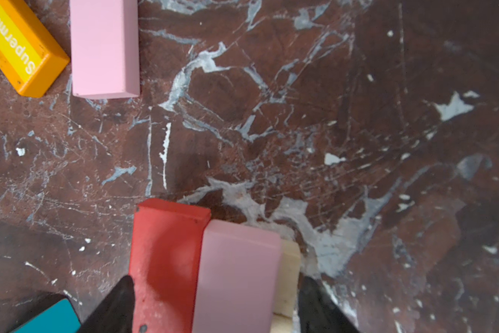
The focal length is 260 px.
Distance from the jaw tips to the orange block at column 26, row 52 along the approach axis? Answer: It's 78 millimeters.
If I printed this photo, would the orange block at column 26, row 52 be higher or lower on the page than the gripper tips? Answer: In the photo, the orange block at column 26, row 52 appears higher than the gripper tips.
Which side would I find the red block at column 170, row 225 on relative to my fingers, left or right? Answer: I'm going with left.
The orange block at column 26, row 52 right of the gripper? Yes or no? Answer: no
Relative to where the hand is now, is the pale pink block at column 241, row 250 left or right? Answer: Right, as far as I can tell.
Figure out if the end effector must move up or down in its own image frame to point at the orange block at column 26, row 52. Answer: Needs to go up.
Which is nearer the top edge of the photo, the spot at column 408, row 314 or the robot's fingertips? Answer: The robot's fingertips are nearer the top of the photo than the spot at column 408, row 314.
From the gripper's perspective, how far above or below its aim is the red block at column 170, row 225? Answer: Move 13 millimeters up.
